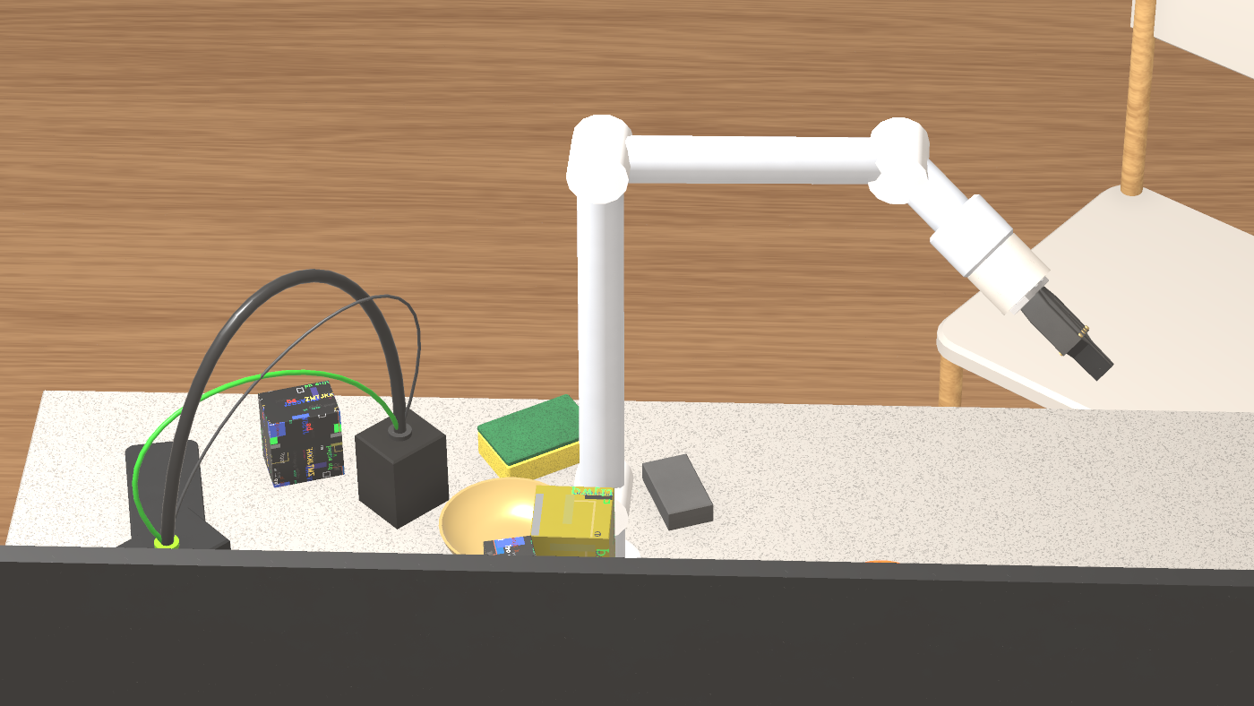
(1) Report the depth value at the sponge near (532, 440).
[1] 2.22 meters
[2] 3.98 meters
Solution: [2] 3.98 meters
(2) Tell me if the block near (677, 492) is farther away than point (513, 316).
[1] No
[2] Yes
Solution: [1] No
(3) In this picture, how far from the camera is the box near (301, 434)?
[1] 3.95 meters
[2] 2.79 meters
Solution: [1] 3.95 meters
(4) What distance is point (519, 465) from the camera at?
[1] 5.87 meters
[2] 3.96 meters
[3] 8.70 meters
Solution: [2] 3.96 meters
